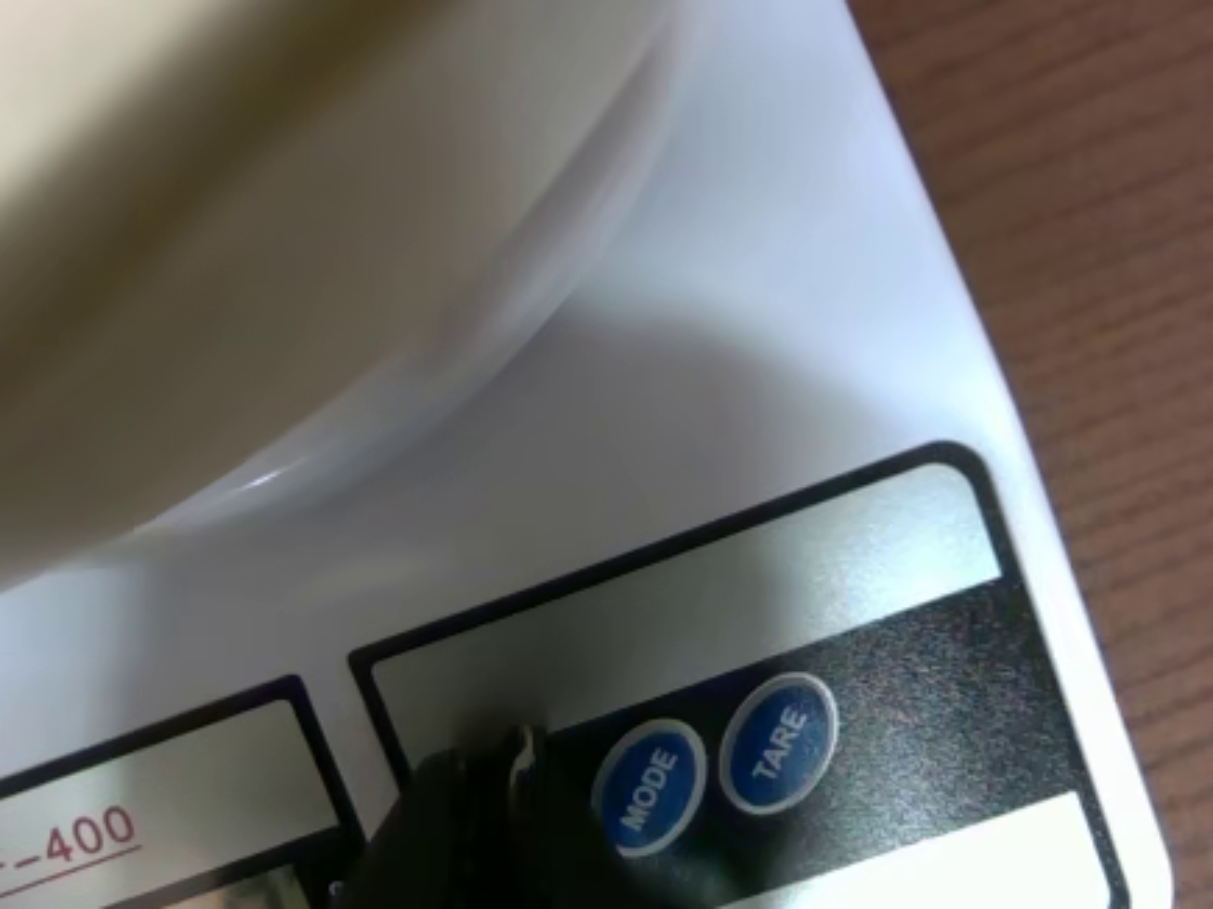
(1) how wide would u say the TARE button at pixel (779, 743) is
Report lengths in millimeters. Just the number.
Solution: 11
